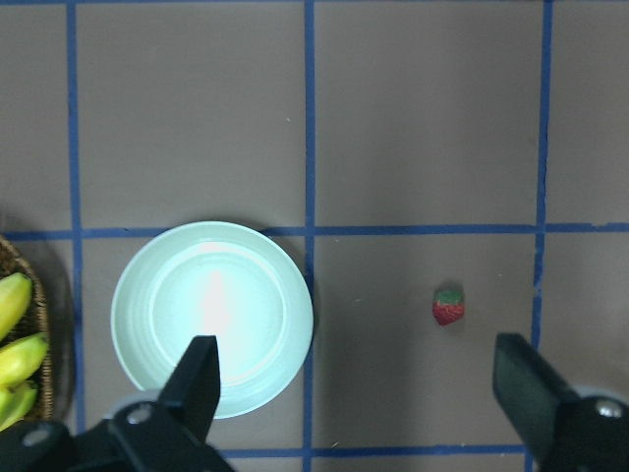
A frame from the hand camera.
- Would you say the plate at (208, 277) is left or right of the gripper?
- left
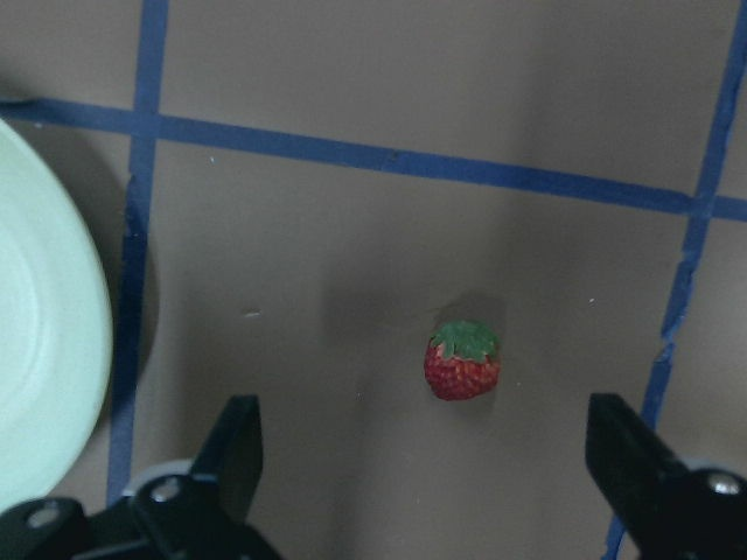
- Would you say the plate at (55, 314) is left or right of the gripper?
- left
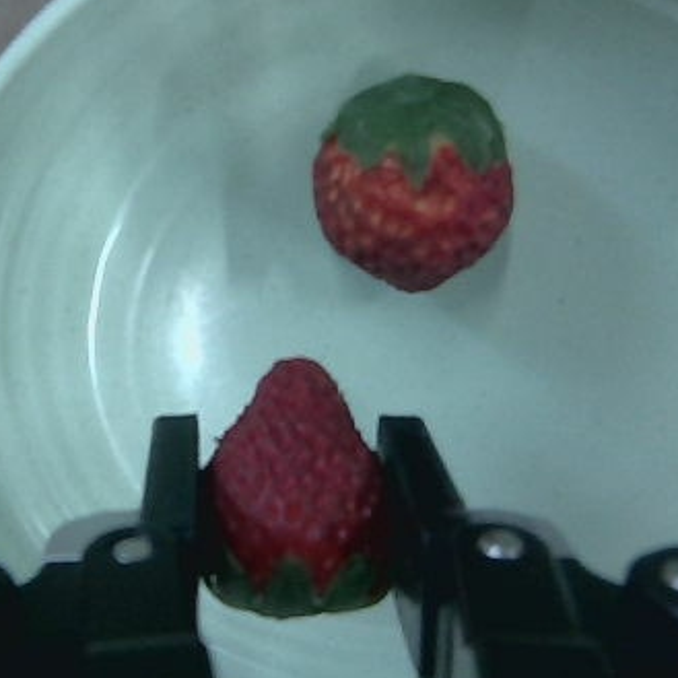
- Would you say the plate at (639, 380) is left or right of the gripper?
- right
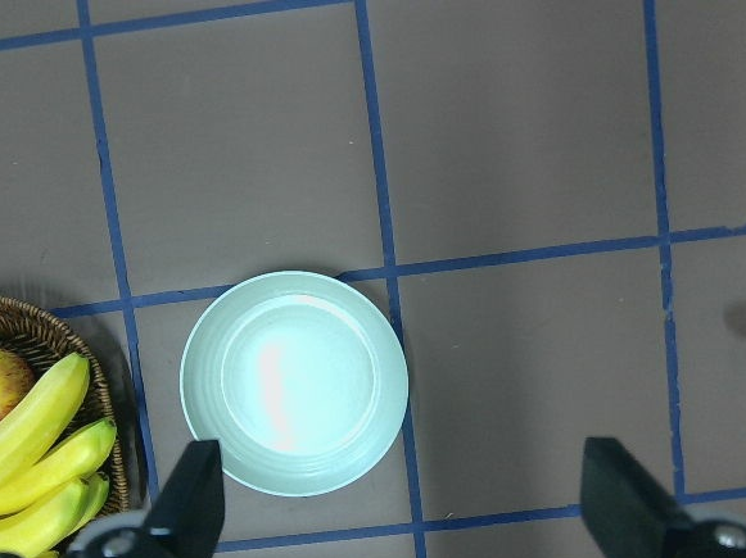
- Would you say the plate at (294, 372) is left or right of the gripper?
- left
